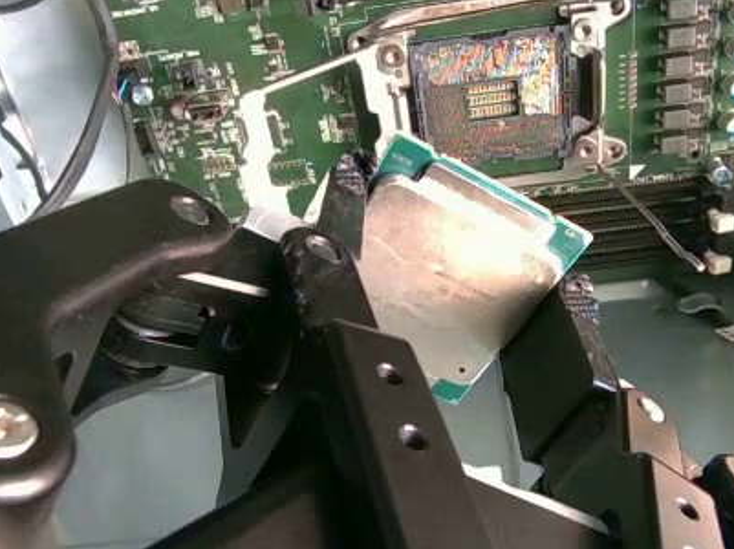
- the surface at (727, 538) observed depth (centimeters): 10.3
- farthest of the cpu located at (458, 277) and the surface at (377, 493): cpu located at (458, 277)
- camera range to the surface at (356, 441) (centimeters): 7.8
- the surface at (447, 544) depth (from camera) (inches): 2.7
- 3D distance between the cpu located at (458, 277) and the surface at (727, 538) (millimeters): 67
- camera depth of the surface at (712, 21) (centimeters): 26.0
